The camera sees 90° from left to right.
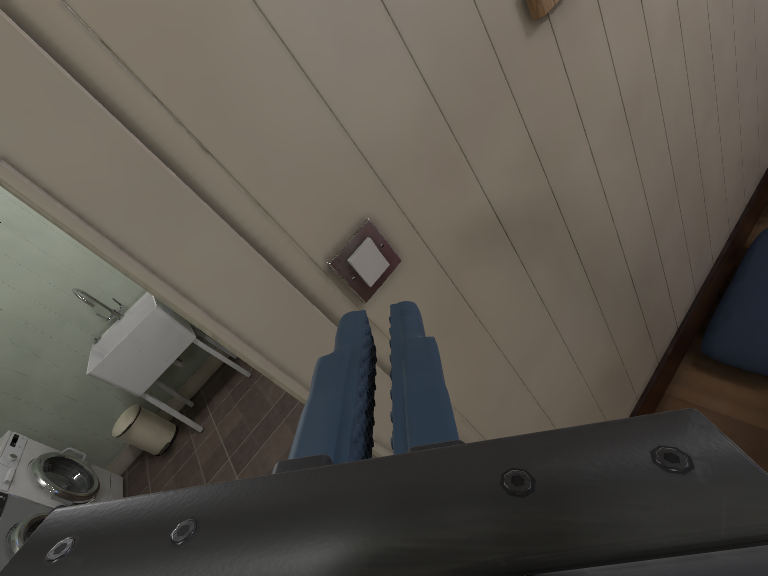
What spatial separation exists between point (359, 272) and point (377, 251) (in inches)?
1.55

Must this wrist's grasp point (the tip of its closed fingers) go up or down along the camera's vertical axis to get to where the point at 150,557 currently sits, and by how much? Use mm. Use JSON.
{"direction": "down", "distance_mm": 23}

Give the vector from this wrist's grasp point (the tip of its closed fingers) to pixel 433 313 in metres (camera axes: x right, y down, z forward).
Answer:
(0.083, 0.026, 0.484)

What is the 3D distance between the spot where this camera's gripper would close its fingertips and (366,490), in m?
0.10

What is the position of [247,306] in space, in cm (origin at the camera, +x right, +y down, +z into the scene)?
(-15.8, 2.1, 44.3)

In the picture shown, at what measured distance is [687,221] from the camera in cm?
115.1

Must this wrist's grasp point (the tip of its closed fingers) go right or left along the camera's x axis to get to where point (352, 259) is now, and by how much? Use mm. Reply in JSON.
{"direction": "left", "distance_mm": 41}

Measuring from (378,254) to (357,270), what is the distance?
0.04 m

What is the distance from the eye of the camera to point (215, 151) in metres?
0.41

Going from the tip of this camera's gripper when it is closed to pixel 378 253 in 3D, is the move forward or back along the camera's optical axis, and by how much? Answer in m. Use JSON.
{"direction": "forward", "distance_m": 0.381}

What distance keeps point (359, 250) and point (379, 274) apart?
2.06 inches

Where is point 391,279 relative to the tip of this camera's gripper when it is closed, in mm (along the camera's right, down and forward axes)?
(12, -29, 422)

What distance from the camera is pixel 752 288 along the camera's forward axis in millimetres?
1259

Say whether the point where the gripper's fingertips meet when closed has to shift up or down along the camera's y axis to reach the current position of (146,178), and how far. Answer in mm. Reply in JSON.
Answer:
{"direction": "up", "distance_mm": 120}

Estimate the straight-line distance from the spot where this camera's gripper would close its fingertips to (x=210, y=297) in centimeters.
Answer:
32.7

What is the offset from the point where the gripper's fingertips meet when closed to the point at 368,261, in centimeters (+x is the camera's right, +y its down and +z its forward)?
(-2.1, -5.2, 37.4)

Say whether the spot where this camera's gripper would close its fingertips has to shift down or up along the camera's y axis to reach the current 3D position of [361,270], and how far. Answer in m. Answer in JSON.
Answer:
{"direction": "up", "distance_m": 0.040}

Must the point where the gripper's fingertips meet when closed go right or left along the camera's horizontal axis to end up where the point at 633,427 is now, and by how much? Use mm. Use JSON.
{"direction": "right", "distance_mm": 38}

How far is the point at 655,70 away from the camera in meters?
0.88

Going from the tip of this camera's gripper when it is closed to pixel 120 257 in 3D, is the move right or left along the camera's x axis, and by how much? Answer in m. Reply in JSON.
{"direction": "left", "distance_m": 0.248}
